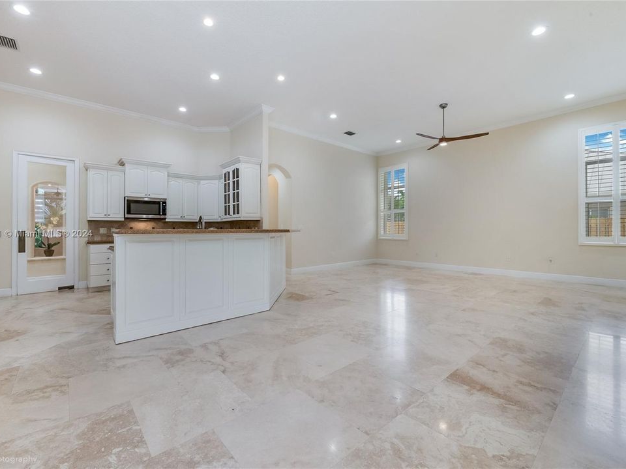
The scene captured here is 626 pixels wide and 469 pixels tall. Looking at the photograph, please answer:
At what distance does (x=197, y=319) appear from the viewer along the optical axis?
3.15 m

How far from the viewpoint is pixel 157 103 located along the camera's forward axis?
5.20 meters

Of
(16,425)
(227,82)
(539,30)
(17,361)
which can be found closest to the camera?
(16,425)

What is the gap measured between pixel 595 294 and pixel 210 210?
7.33 metres

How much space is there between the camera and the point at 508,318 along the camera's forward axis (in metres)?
3.50

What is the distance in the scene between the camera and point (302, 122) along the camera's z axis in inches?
252

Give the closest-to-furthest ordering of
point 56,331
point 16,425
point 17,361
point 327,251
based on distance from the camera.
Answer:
point 16,425, point 17,361, point 56,331, point 327,251

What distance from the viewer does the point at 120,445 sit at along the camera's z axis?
1.40 metres

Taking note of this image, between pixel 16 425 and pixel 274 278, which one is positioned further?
pixel 274 278

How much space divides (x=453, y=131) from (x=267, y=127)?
471 centimetres

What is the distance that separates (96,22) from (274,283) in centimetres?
389

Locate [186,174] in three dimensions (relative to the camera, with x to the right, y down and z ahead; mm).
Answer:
(-2806, -1323, 6089)

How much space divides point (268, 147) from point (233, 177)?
107 centimetres

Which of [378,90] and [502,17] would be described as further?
[378,90]

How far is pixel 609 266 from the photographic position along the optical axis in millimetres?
5427

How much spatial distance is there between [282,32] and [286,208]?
402cm

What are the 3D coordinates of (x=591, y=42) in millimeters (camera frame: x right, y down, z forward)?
(3587, -2479, 3730)

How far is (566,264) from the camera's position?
587cm

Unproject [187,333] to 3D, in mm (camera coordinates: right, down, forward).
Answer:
(-1347, 1054, 2940)

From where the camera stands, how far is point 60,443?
4.59ft

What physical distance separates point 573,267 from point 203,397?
282 inches

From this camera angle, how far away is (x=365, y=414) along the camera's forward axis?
168cm

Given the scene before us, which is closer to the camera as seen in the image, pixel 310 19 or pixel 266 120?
pixel 310 19
